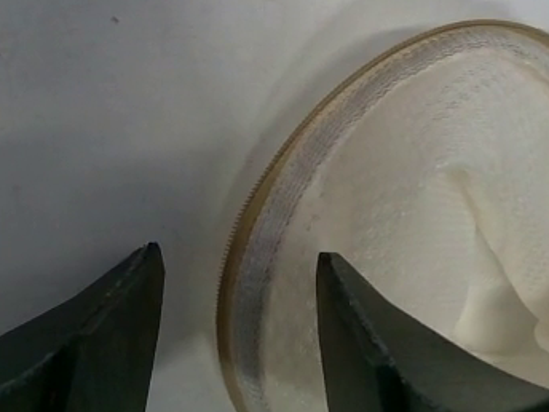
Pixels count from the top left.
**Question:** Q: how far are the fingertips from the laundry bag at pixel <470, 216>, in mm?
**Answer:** approximately 91 millimeters

